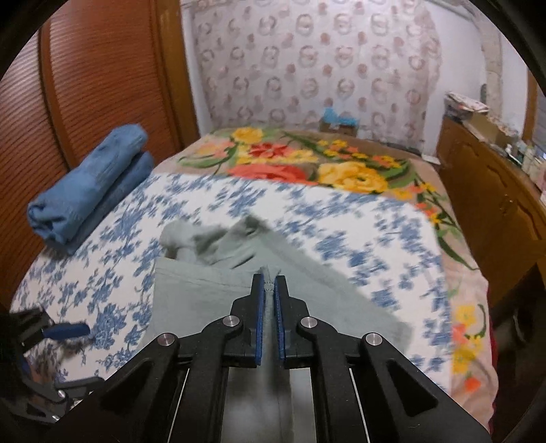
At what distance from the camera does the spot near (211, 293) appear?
16.0 cm.

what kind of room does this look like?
it looks like a bedroom with wooden furniture.

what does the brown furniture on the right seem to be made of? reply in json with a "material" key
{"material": "wood"}

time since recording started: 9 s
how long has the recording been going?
9 seconds

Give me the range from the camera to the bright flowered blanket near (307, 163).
92.7 cm.

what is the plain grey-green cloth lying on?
it's lying on a white sheet with a blue floral print.

